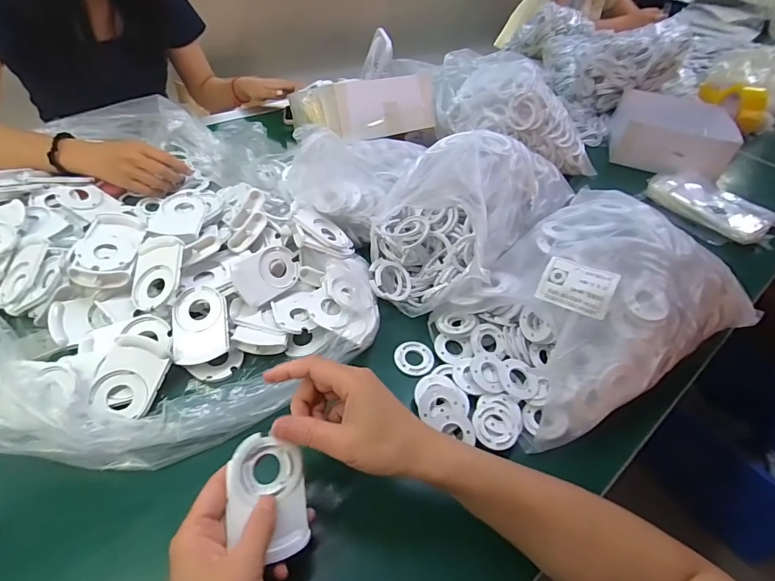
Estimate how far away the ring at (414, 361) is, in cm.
48.1
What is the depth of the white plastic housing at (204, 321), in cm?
45.9
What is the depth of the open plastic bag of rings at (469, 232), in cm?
55.6
